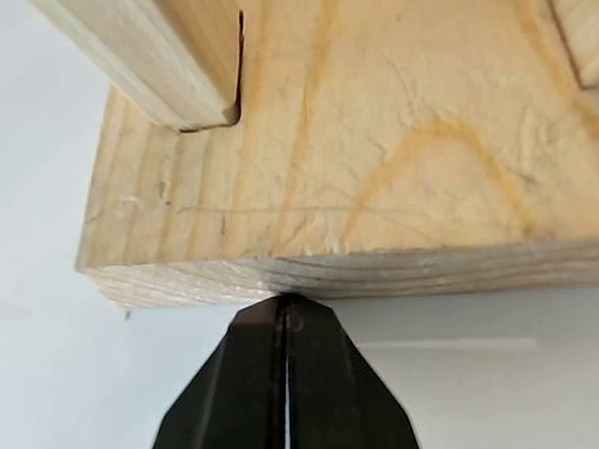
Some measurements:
Operator: Has point x=322, y=177 got more than 14 centimeters of space between it and the camera? Return JSON.
Robot: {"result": false}
Operator: Which is further off, point x=588, y=214 or point x=140, y=166? Return JSON.
Robot: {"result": "point x=140, y=166"}
Operator: Tell me the distance between the camera and point x=286, y=227. Answer in centimetres. Return JSON.
Robot: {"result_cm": 7.8}
Operator: Which of these two is further from the camera: point x=198, y=278, point x=220, y=357? Return JSON.
Robot: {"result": "point x=198, y=278"}
Operator: Point x=178, y=286 is how far from the camera in centimetres? Return JSON.
Robot: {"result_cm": 9.4}
Operator: Point x=588, y=214 and point x=322, y=177: distance in centimetres? Return JSON.
Robot: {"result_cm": 4.8}
Operator: Give the 3D distance separating point x=286, y=227 and point x=198, y=278. Answer in centimetres. Return JSON.
Robot: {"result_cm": 2.8}
